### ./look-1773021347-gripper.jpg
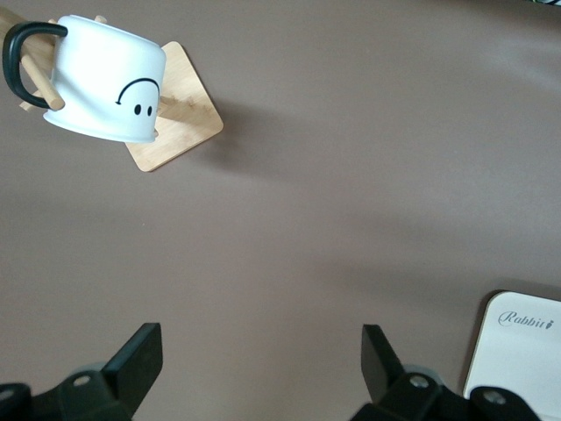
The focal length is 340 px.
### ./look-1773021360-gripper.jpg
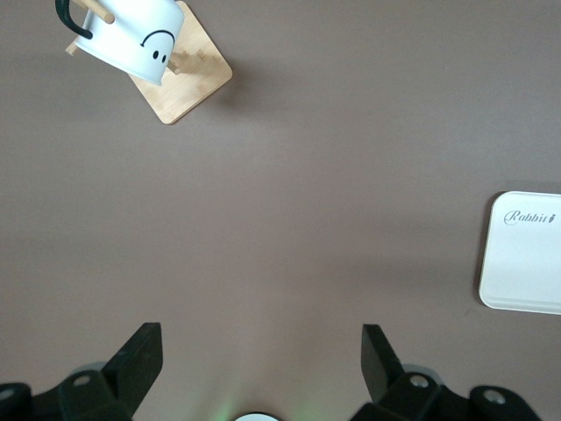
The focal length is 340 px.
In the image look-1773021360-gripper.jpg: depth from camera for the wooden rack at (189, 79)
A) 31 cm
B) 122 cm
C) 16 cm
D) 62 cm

D

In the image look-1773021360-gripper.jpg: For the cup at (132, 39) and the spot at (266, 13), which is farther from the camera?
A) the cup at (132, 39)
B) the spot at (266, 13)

B

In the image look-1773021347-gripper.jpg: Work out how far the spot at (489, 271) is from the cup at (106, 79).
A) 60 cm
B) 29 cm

A

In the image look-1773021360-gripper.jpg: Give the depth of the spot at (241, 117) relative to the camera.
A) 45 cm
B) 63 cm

B

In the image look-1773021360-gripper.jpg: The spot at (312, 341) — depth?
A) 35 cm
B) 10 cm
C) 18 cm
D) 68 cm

D

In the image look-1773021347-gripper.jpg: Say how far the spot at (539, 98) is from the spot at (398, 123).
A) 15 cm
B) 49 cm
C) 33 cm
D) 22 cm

D

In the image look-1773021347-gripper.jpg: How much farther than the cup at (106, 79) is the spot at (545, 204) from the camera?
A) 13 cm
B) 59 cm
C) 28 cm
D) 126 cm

C

